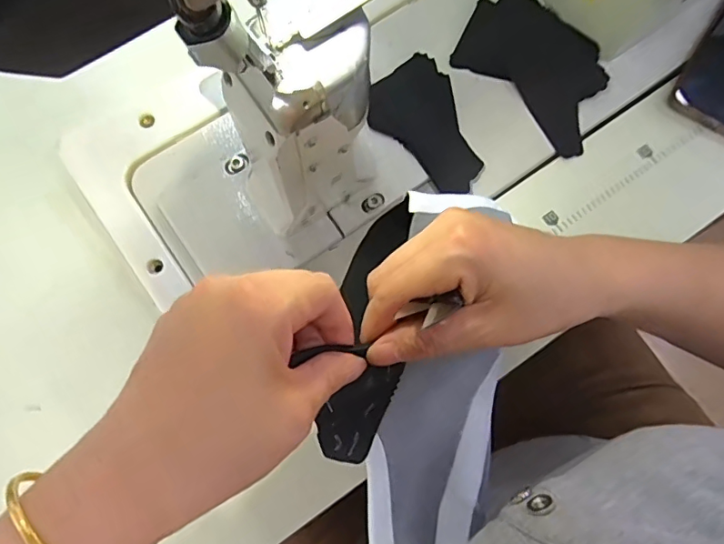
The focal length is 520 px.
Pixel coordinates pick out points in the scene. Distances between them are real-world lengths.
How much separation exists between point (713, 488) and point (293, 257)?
0.287 meters

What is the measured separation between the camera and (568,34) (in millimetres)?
430

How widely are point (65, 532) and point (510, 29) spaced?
1.431ft

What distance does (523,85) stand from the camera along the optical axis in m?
0.421

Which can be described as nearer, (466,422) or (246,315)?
(246,315)

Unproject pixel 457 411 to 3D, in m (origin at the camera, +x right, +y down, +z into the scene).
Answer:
(0.059, 0.086, 0.320)

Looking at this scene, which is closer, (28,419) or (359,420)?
(359,420)

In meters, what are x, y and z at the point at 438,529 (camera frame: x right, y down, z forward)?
(0.047, 0.156, 0.315)

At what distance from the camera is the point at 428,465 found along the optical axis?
12.35 inches

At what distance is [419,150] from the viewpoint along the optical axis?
0.408 meters

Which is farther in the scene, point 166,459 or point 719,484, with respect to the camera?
point 719,484

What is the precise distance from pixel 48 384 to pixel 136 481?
272 mm

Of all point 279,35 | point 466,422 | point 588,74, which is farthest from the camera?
point 588,74

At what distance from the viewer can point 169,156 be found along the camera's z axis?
0.413 metres

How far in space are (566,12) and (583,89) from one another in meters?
0.065

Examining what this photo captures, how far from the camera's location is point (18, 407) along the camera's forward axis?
389 mm

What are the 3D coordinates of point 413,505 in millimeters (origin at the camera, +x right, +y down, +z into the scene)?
(30, 137, 308)

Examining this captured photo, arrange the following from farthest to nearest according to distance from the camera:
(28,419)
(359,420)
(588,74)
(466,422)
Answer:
(588,74) > (28,419) > (466,422) > (359,420)

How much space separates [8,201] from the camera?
44.4cm

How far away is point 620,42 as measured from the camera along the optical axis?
15.72 inches

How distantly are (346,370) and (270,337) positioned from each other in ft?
0.200

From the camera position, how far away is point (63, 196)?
43.5 centimetres

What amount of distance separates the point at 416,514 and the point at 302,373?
14.3 centimetres
